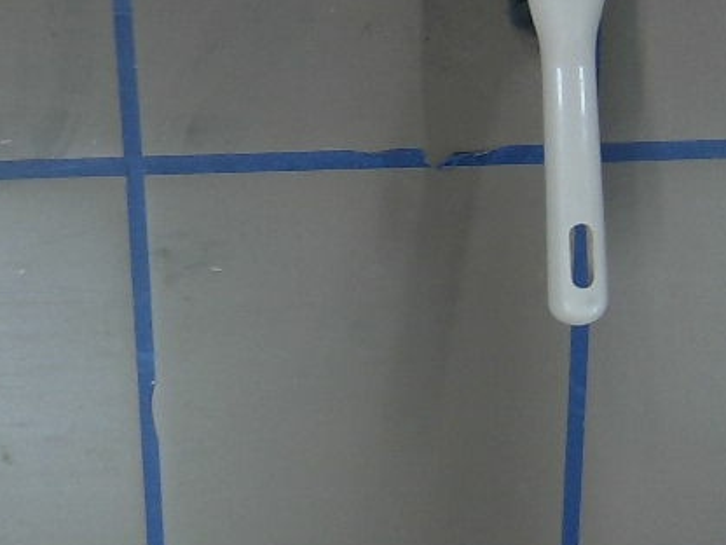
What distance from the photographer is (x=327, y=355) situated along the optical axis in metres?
0.447

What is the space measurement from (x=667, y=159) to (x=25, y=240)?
0.344m

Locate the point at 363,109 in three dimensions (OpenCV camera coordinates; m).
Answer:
(0.000, -0.085, 0.425)

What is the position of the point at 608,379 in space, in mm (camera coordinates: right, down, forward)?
(135, 60, 455)

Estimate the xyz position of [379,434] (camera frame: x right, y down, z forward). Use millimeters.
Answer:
(9, 91, 455)

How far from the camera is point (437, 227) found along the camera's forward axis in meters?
0.437

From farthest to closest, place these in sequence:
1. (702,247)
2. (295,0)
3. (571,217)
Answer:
(702,247), (295,0), (571,217)

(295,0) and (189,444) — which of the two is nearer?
(295,0)

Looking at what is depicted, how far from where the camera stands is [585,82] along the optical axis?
363 mm

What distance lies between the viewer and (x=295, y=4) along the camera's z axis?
16.34 inches

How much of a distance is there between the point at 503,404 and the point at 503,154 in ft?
0.451

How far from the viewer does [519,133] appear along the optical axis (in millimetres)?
430

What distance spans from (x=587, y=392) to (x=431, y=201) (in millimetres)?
138

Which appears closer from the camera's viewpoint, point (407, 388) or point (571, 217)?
point (571, 217)

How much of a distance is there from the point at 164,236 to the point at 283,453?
13.8 cm

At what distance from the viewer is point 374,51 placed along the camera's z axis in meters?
0.421

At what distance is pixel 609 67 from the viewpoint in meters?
0.426

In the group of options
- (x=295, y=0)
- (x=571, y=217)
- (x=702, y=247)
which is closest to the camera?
(x=571, y=217)

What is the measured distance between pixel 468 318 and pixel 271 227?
0.388ft

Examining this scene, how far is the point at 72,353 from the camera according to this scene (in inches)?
17.37

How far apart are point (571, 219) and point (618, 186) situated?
97 millimetres

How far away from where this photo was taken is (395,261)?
439mm
